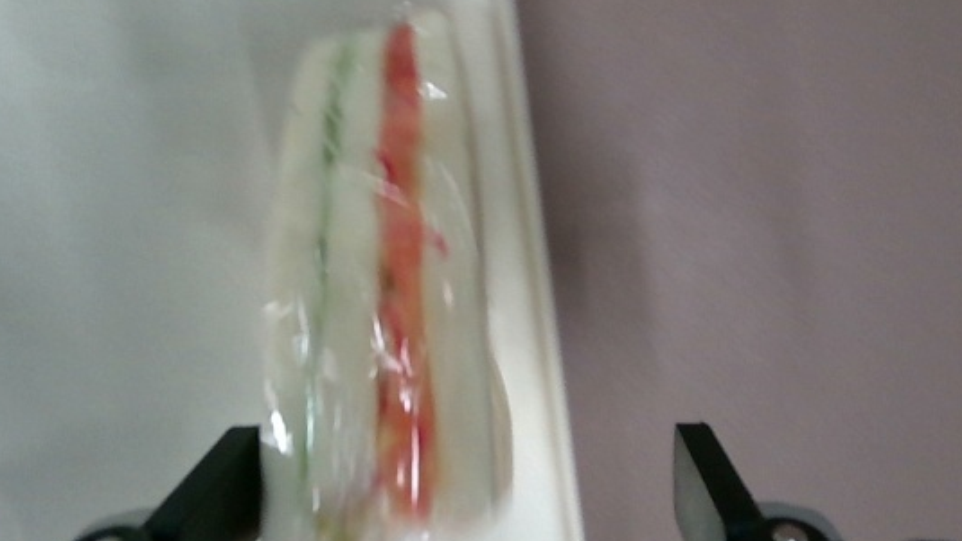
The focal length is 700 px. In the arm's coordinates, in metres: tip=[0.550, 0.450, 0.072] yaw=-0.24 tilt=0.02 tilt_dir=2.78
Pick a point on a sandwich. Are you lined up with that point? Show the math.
Sandwich: pixel (378, 319)
Spot straight below the gripper: (476, 431)
Gap right in the picture ≈ -0.018 m
Gap up in the picture ≈ 0.030 m
Picture right, in the arm's axes = (cos(yaw), sin(yaw)) = (cos(-0.24), sin(-0.24)) = (0.971, -0.238)
Picture up, in the arm's axes = (-sin(yaw), cos(yaw)) = (0.238, 0.971)
Move = gap right × picture right + gap up × picture up = -0.018 × (0.971, -0.238) + 0.030 × (0.238, 0.971) = (-0.010, 0.033) m
New position = tip + move = (0.550, 0.450) + (-0.010, 0.033) = (0.540, 0.483) m
Length of the move = √((-0.010)² + 0.033²) = 0.034 m
Lined up (within 0.02 m)? 0.034 ≥ 0.02, so no
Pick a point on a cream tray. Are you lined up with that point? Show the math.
Cream tray: pixel (117, 31)
Spot straight below the gripper: (476, 431)
Gap right in the picture ≈ -0.120 m
Gap up in the picture ≈ 0.099 m
Picture right, in the arm's axes = (cos(yaw), sin(yaw)) = (cos(-0.24), sin(-0.24)) = (0.971, -0.238)
Picture up, in the arm's axes = (-sin(yaw), cos(yaw)) = (0.238, 0.971)
Move = gap right × picture right + gap up × picture up = -0.120 × (0.971, -0.238) + 0.099 × (0.238, 0.971) = (-0.093, 0.125) m
New position = tip + move = (0.550, 0.450) + (-0.093, 0.125) = (0.457, 0.575) m
Length of the move = √((-0.093)² + 0.125²) = 0.156 m
Lined up (within 0.02 m)? 0.156 ≥ 0.02, so no
